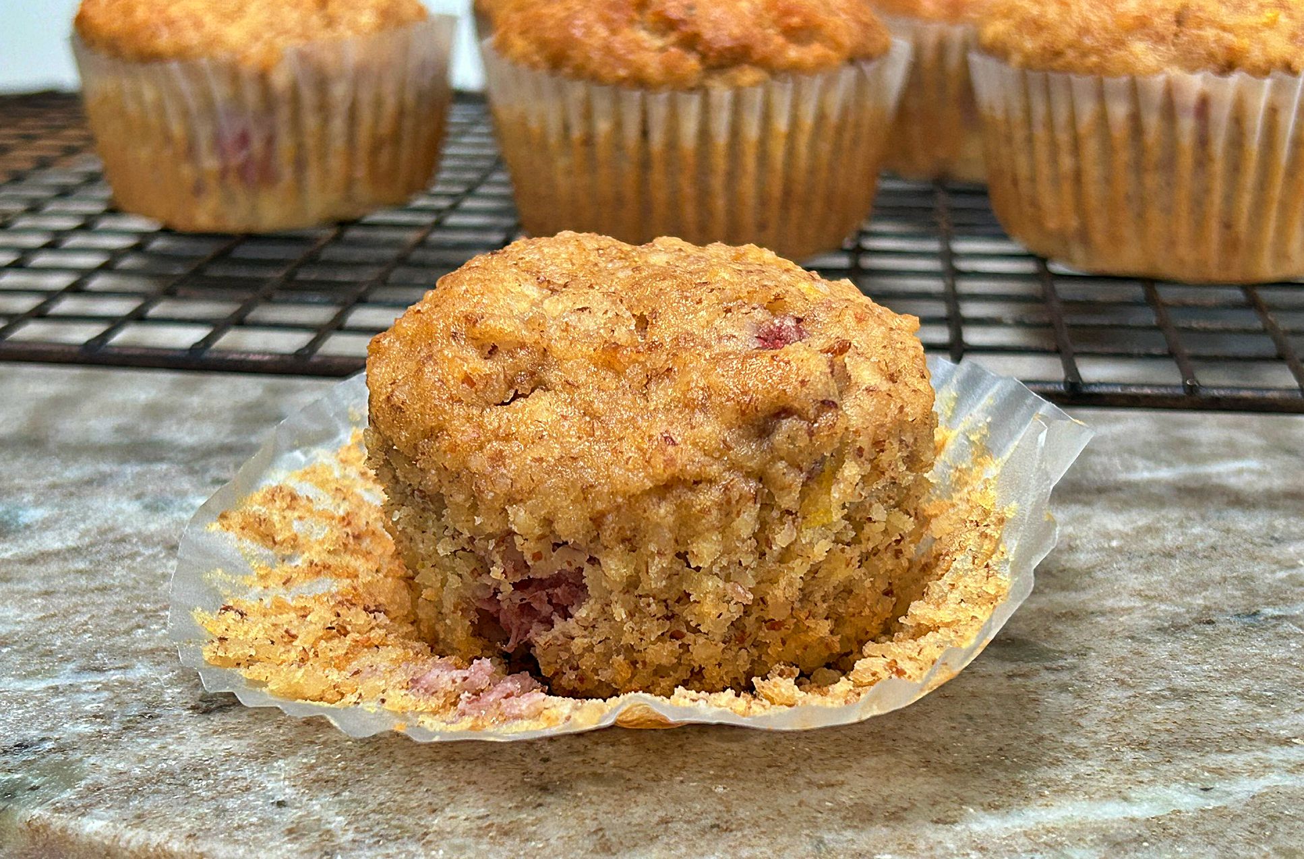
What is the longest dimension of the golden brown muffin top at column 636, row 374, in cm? 7cm
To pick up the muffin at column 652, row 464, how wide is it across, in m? 0.07m
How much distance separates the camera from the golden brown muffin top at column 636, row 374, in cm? 23cm
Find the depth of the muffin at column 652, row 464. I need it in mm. 217mm
